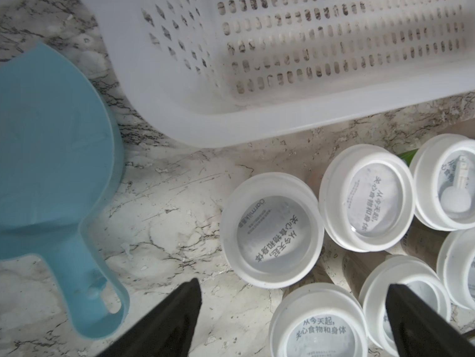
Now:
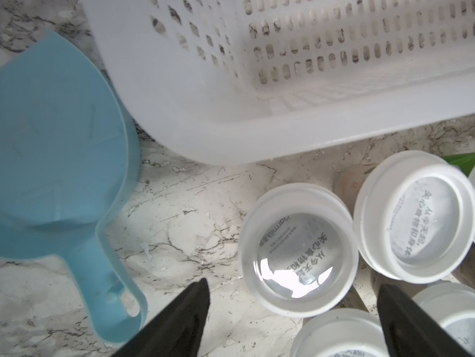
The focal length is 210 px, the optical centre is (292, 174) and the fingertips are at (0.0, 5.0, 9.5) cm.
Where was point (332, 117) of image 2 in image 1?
[294, 110]
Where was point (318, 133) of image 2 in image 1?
[284, 122]
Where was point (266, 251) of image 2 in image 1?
[245, 232]
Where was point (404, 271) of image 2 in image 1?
[361, 241]
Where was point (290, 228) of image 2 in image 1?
[266, 211]
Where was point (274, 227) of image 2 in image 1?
[251, 209]
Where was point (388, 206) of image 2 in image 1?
[344, 185]
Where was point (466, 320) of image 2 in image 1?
[414, 282]
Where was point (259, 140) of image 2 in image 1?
[238, 127]
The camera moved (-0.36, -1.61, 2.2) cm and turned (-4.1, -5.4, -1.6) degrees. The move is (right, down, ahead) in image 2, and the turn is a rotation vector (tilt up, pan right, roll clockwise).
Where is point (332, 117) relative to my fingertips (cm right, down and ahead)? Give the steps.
Same point in image 1: (294, 110)
Lens distortion: small
With the camera's turn undone = (294, 110) rotated by (4.1, 5.4, 1.6) degrees = (316, 93)
Parallax in y = 93 - 117 = -24 px
Pixels from centre = 93 - 174 = -81 px
Depth = (focal length * move down - pixels from centre * move ahead) / parallax = (210 * (-1.61) - (-81) * 2.2) / (-24) = (-338.1 - (-178.2)) / (-24) = -159.9 / (-24) = 6.7 cm
Right of the camera = (x - centre x) * depth / focal length = (332 - 292) * 6.7 / 210 = 1.3 cm
Down from the camera = (y - centre y) * depth / focal length = (117 - 174) * 6.7 / 210 = -1.8 cm
Offset = (right, down, depth) - fingertips = (1.3, -1.8, 6.7) - (0.0, 5.0, 9.5) = (1.3, -6.8, -2.8) cm
Between the fingers? no
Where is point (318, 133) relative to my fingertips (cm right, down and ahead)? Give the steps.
Same point in image 1: (284, 122)
Lens distortion: small
With the camera's turn undone = (284, 122) rotated by (4.1, 5.4, 1.6) degrees = (306, 106)
Parallax in y = 106 - 133 = -27 px
Pixels from centre = 106 - 174 = -68 px
Depth = (focal length * move down - pixels from centre * move ahead) / parallax = (210 * (-1.61) - (-68) * 2.2) / (-27) = (-338.1 - (-149.6)) / (-27) = -188.5 / (-27) = 7.0 cm
Right of the camera = (x - centre x) * depth / focal length = (318 - 292) * 7.0 / 210 = 0.9 cm
Down from the camera = (y - centre y) * depth / focal length = (133 - 174) * 7.0 / 210 = -1.4 cm
Offset = (right, down, depth) - fingertips = (0.9, -1.4, 7.0) - (0.0, 5.0, 9.5) = (0.9, -6.4, -2.5) cm
Between the fingers? no
